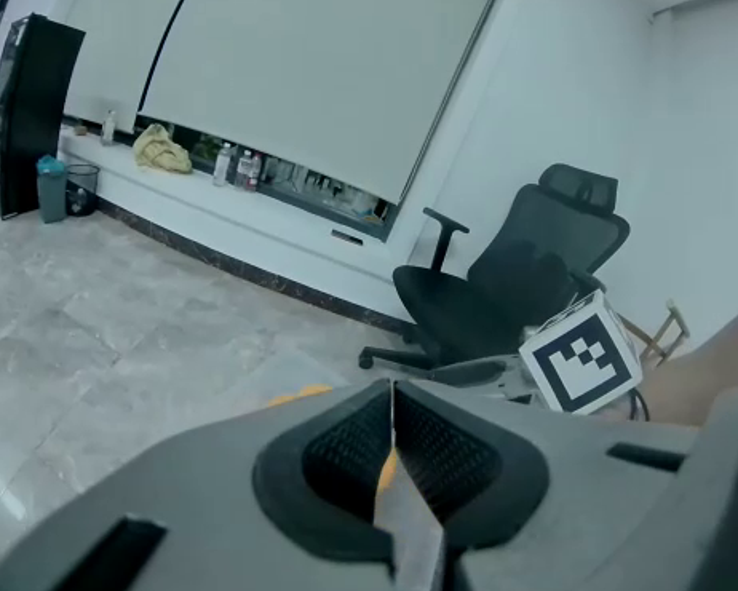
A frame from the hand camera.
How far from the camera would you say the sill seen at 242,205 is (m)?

Around 1.017 metres

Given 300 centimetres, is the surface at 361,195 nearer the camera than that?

Yes

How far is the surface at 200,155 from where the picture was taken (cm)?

Around 116.6 centimetres

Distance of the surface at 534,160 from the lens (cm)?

Around 84.6 centimetres

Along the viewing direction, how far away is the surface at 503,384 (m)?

Around 0.183 metres

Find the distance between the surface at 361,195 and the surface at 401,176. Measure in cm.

Around 28.2 centimetres

